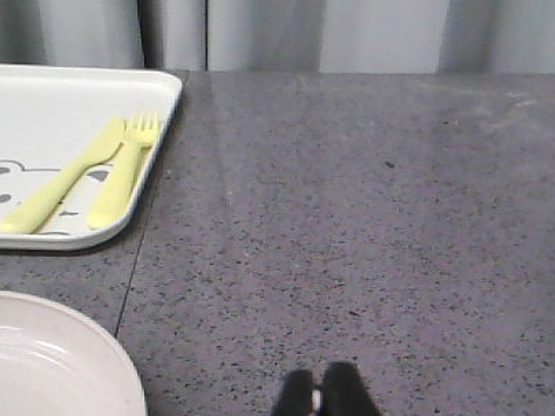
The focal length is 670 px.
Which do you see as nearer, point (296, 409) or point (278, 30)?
point (296, 409)

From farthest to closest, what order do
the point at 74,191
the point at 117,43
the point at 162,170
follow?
the point at 117,43
the point at 162,170
the point at 74,191

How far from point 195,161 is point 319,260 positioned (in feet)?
0.49

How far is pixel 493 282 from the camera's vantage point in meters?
0.39

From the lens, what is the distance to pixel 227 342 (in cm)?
34.3

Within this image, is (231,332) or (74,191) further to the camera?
(74,191)

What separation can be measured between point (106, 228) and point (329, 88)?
29.9 cm

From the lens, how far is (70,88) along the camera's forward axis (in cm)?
61.0

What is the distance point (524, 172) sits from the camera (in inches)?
19.69

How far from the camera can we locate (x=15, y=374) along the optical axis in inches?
12.62

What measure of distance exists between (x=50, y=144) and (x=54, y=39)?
19.6 cm

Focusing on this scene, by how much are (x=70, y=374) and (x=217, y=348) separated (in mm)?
70

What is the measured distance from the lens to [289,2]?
2.186 ft

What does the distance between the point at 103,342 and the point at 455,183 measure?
11.16 inches

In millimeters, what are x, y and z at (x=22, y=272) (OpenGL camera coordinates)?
(-144, -37, -393)

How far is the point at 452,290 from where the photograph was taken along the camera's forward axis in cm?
38.0

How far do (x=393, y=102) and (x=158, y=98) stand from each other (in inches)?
8.15

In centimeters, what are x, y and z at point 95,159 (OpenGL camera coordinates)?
(-12.9, 3.4, -49.2)

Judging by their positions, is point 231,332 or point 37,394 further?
point 231,332

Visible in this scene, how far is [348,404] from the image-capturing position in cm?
9.6

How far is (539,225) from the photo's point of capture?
0.44 meters

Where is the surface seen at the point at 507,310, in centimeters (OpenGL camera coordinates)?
(12.7, -5.7, -36.5)

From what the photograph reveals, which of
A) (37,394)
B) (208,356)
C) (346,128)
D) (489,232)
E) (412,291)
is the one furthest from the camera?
(346,128)
